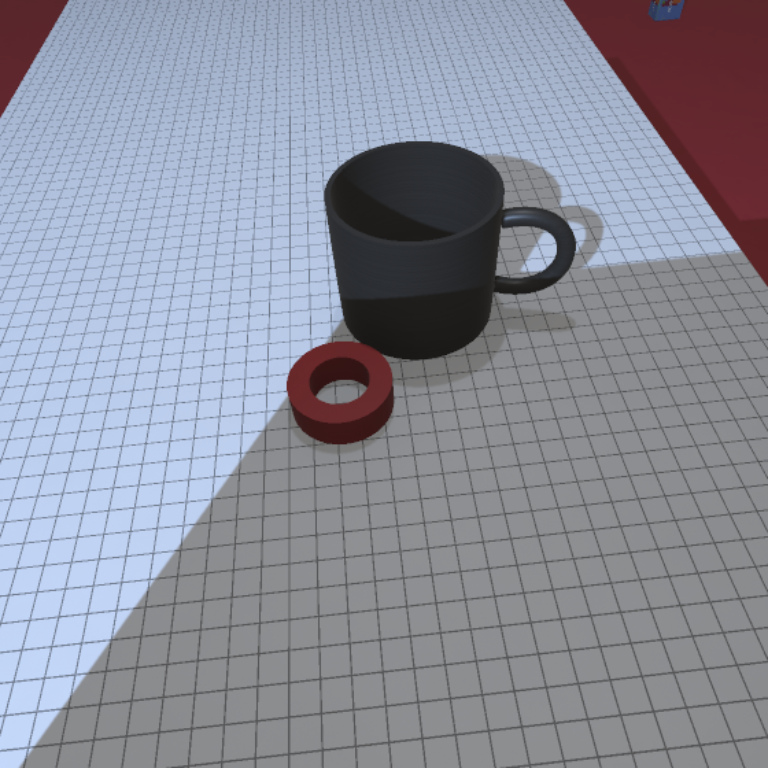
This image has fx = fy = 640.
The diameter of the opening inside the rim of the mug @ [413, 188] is 9cm.
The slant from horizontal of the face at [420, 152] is 90 deg.
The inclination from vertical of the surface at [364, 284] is 0 deg.
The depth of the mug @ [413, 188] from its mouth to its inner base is 7cm.
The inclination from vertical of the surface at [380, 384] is 90 deg.
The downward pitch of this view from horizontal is 50 deg.
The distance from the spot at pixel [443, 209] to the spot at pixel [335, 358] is 12cm.
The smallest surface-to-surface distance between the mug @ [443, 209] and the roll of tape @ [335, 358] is 1cm.
